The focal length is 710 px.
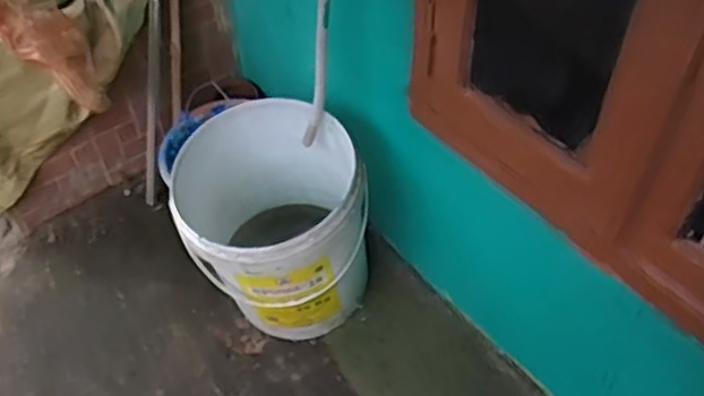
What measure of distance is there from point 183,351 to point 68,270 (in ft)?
1.166

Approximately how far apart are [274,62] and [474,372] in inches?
30.25

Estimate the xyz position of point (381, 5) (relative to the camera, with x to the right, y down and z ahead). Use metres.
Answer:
(0.049, -0.313, 1.152)

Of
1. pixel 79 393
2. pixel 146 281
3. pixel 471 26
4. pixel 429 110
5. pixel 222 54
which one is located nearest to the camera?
pixel 471 26

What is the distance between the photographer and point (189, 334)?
140.9 centimetres

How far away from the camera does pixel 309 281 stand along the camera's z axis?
1.208 metres

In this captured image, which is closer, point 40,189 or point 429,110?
point 429,110

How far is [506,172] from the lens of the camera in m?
1.056

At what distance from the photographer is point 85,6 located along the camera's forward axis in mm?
1349

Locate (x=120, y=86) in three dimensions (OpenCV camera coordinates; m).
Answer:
(-0.497, -0.239, 1.523)

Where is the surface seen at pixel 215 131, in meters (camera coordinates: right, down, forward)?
(-0.233, -0.113, 1.215)

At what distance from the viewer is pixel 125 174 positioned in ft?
5.507

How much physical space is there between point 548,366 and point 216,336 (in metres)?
0.635

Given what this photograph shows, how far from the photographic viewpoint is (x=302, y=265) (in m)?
1.137

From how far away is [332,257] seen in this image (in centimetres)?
118.8

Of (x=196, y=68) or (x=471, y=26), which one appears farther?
(x=196, y=68)

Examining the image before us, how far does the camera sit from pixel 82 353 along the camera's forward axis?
4.590 feet

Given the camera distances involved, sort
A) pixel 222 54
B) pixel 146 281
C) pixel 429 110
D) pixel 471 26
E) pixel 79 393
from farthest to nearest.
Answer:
1. pixel 222 54
2. pixel 146 281
3. pixel 79 393
4. pixel 429 110
5. pixel 471 26

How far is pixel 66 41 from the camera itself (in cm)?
128.4

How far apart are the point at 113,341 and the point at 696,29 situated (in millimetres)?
1168

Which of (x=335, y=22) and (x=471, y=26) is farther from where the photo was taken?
(x=335, y=22)

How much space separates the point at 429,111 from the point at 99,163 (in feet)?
2.773

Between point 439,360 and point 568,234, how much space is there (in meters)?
0.438
